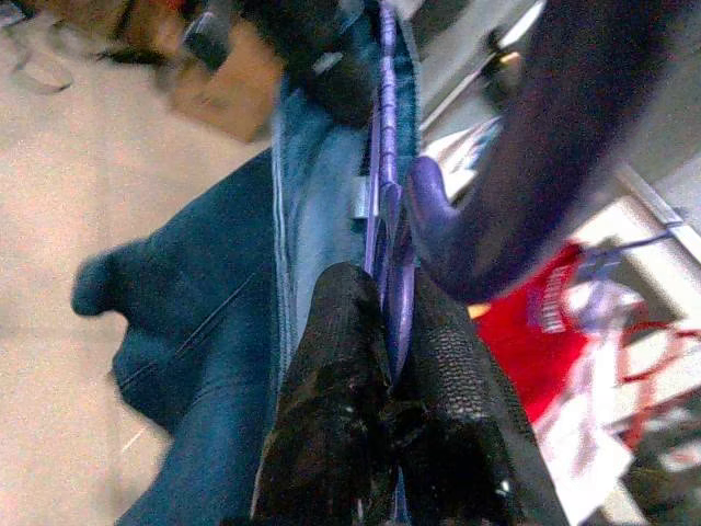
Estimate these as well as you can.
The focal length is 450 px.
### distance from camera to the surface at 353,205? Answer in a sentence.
The distance from the camera to the surface at 353,205 comes out to 18.9 cm.

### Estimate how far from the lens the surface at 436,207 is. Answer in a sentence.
The surface at 436,207 sits 6.5 cm from the camera.

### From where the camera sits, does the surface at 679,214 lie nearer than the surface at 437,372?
No

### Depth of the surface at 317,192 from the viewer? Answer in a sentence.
The surface at 317,192 appears at a camera distance of 19.4 cm.

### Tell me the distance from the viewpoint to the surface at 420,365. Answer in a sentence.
The surface at 420,365 lies at roughly 6.4 cm from the camera.

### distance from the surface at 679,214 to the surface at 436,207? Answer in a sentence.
Measured in 3D, the distance from the surface at 679,214 to the surface at 436,207 is 53.2 cm.

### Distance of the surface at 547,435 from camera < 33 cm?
No

